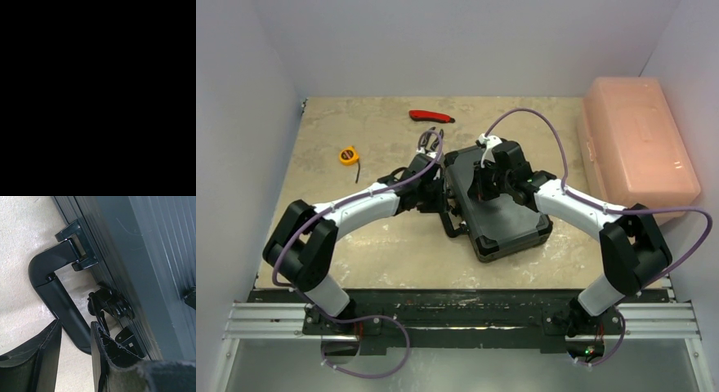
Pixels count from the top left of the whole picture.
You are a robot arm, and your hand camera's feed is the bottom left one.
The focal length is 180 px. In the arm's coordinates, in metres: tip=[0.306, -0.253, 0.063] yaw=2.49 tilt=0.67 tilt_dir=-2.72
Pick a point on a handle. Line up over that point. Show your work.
Handle: at (45, 267)
Spot straight below the gripper: (66, 312)
Error right in the image: about -0.020 m
Error up in the image: about 0.045 m
Image right, in the arm's axes = (cos(yaw), sin(yaw)) = (cos(2.49), sin(2.49)) = (-0.795, 0.606)
Image up, in the arm's axes = (-sin(yaw), cos(yaw)) = (-0.606, -0.795)
Move = error right * image right + error up * image up = -0.020 * (-0.795, 0.606) + 0.045 * (-0.606, -0.795) = (-0.011, -0.048) m
Target = tip + move = (0.306, -0.253) + (-0.011, -0.048) = (0.295, -0.301) m
Length of the move = sqrt((-0.011)^2 + (-0.048)^2) = 0.049 m
Lined up to begin with (within 0.02 m)? 0.049 >= 0.02, so no
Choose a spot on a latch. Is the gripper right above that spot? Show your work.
Latch: at (111, 306)
Spot straight below the gripper: (66, 312)
Error right in the image: about 0.030 m
Error up in the image: about 0.013 m
Image right, in the arm's axes = (cos(yaw), sin(yaw)) = (cos(2.49), sin(2.49)) = (-0.795, 0.606)
Image up, in the arm's axes = (-sin(yaw), cos(yaw)) = (-0.606, -0.795)
Move = error right * image right + error up * image up = 0.030 * (-0.795, 0.606) + 0.013 * (-0.606, -0.795) = (-0.032, 0.008) m
Target = tip + move = (0.306, -0.253) + (-0.032, 0.008) = (0.274, -0.245) m
Length of the move = sqrt((-0.032)^2 + 0.008^2) = 0.033 m
Lined up (within 0.02 m)? 0.033 >= 0.02, so no
